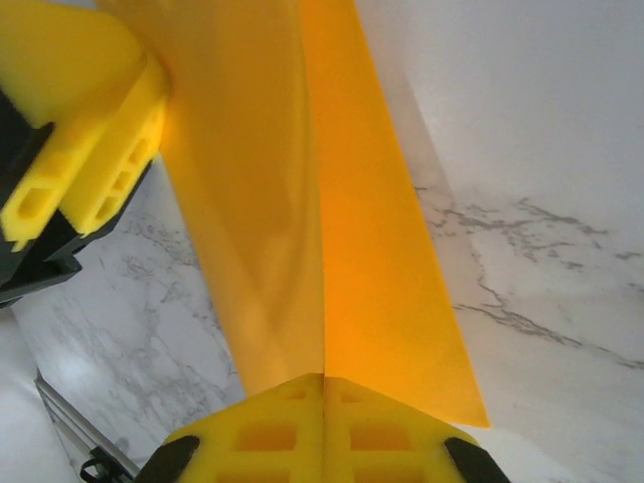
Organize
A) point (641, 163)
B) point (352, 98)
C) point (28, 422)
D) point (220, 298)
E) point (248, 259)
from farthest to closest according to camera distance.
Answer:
point (28, 422) → point (220, 298) → point (248, 259) → point (352, 98) → point (641, 163)

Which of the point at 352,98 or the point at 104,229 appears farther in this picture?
the point at 104,229

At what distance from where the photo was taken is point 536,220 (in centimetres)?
7.6

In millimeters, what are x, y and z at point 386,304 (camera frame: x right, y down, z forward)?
(16, 15, 100)

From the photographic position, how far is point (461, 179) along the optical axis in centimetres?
8.2

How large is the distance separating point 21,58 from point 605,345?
13.5 centimetres

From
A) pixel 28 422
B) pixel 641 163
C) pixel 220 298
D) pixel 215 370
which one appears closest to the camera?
pixel 641 163

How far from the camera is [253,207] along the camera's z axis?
123mm

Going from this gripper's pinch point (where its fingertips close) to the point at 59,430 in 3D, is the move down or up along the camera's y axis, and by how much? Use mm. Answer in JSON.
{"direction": "down", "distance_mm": 245}

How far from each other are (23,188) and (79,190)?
3.5 centimetres

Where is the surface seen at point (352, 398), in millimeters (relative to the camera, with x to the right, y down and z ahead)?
(6, 30, 78)

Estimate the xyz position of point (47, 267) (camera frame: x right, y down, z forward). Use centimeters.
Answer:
(-9.7, 0.8, 13.8)

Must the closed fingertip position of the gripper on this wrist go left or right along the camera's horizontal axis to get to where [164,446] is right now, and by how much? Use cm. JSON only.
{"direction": "left", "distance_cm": 2.5}

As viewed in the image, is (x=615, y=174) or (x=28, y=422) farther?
(x=28, y=422)

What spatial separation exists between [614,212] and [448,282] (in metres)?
0.035

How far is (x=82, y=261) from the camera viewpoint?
0.848ft

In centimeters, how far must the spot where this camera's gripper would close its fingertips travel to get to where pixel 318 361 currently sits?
3.0

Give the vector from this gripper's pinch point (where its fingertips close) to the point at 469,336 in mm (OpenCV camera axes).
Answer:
(35, -14, 1)

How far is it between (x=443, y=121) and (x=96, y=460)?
514mm

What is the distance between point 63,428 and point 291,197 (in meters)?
0.645

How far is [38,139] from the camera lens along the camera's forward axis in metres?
0.087

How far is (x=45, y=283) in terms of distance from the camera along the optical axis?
137 millimetres

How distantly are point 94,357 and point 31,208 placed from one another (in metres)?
0.271

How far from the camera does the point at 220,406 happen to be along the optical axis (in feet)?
0.648

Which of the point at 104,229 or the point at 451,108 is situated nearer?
the point at 451,108

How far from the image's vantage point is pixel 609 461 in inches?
3.27

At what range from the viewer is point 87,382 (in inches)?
14.80
